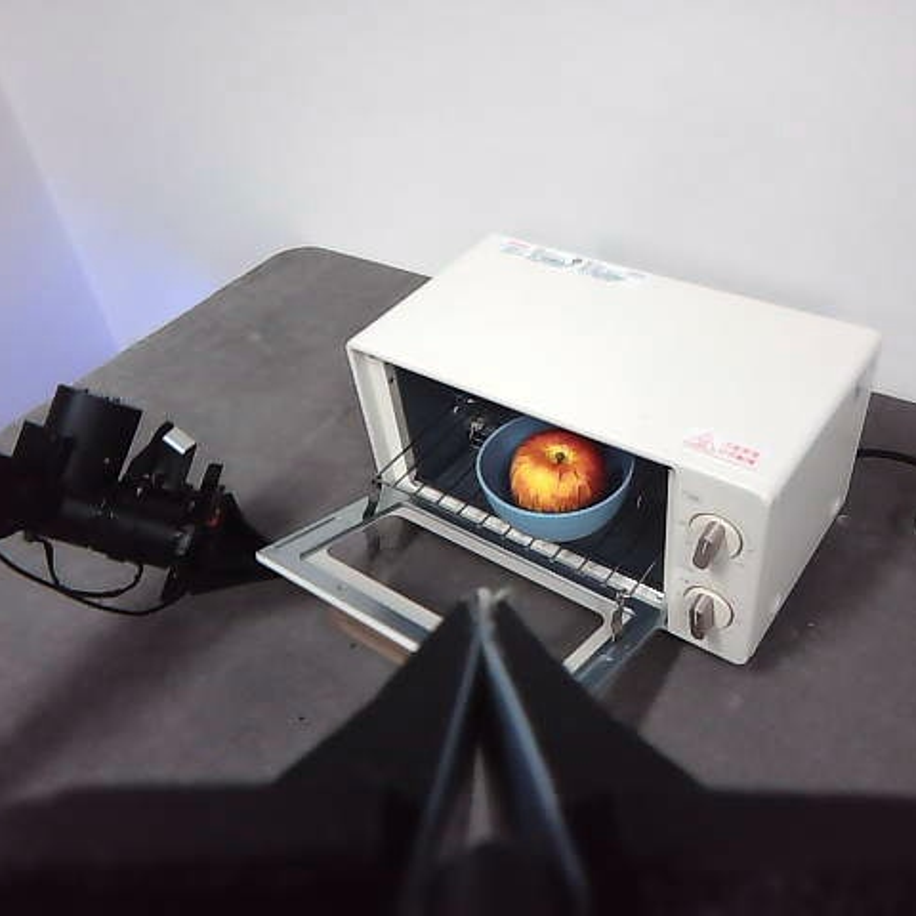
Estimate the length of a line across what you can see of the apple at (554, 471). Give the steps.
True span ≈ 7.3 cm
Opposite edges: (510, 471), (605, 471)
Span in the image = 605 - 510 = 95 px
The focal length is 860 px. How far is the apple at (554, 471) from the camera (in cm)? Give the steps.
Depth = focal length * true span / span in the image = 860 * 7.3 / 95 = 66.1 cm
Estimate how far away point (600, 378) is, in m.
0.626
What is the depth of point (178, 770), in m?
0.649
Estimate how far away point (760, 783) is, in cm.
59.9
